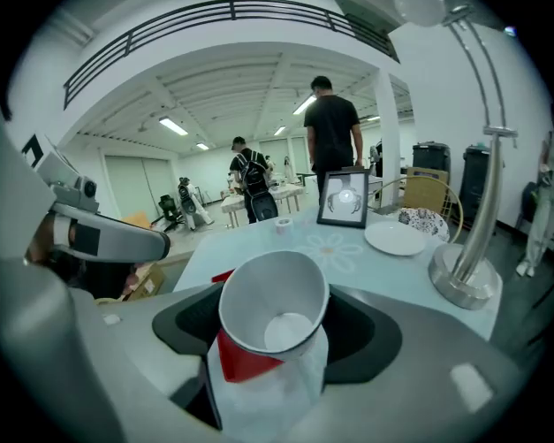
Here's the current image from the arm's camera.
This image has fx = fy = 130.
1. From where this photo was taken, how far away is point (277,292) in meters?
0.1
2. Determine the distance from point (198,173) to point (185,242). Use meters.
3.3
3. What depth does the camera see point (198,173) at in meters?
4.7
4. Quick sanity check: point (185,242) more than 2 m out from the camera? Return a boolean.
True
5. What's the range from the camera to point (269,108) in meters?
2.8
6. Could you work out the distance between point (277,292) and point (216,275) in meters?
0.2
